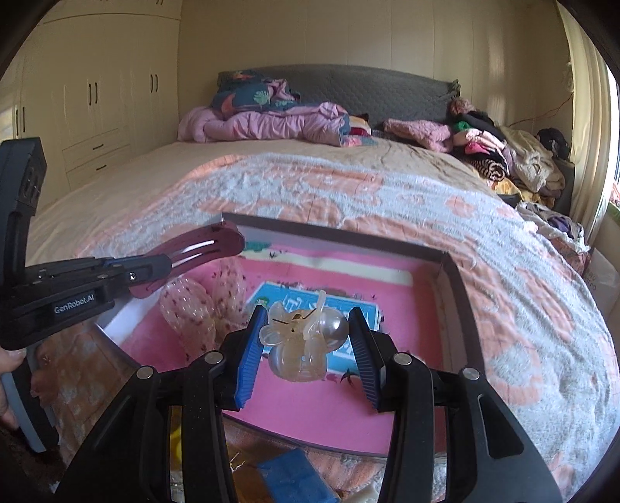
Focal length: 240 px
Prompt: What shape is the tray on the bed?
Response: Rectangular

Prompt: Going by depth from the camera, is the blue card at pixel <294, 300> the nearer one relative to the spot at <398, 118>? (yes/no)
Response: Yes

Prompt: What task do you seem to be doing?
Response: Handling hair accessories at a tray

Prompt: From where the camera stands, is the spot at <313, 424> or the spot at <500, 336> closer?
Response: spot at <313, 424>

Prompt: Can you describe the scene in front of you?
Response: I'm in a bedroom, looking across a bed with a patterned cover, with folded bedding and a pile of clothes near the grey headboard. In front of me is a pink-bottomed tray with a dark rim, and a pale flower-shaped item with a shiny round part is between my gripper's fingers. Another hand-held gripper reaches in from the left, and cream cupboards stand in the back corner.

